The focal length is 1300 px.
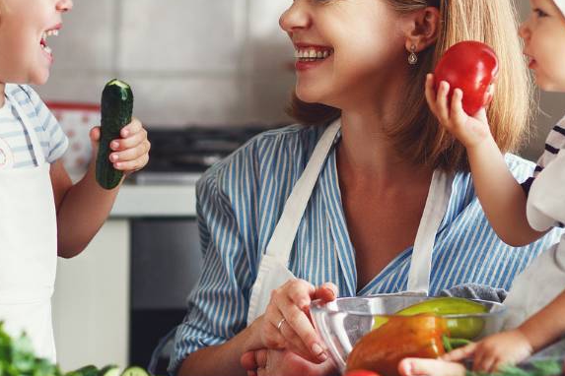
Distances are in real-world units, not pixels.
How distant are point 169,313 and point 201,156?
370 millimetres

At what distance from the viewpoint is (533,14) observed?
56.5 inches

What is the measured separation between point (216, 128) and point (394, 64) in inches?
52.5

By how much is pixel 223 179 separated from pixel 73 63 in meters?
1.53

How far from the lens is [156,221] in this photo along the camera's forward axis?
273 cm

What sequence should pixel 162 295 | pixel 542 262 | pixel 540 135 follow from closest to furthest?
1. pixel 542 262
2. pixel 162 295
3. pixel 540 135

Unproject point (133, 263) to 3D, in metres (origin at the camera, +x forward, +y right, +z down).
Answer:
(2.74, -0.31, 0.16)

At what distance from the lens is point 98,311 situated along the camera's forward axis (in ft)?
8.95

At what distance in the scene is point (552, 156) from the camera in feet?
5.02

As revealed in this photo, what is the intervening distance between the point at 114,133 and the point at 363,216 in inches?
17.5

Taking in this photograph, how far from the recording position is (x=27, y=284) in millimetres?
1652

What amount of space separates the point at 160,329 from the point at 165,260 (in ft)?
0.55

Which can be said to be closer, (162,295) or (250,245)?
(250,245)

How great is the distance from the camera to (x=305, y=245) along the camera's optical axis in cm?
187

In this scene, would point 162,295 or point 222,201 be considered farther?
point 162,295

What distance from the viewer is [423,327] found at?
4.45 ft

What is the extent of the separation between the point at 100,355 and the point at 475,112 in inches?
57.9

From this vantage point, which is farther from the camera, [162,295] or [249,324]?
[162,295]

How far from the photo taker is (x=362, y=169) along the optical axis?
1941mm

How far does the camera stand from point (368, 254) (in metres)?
1.88

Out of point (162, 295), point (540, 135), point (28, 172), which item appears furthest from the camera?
point (540, 135)

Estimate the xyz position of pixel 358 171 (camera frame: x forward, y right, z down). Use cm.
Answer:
(194, 11, -2)

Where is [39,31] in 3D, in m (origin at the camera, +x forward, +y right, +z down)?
(1.64, -0.31, -0.20)
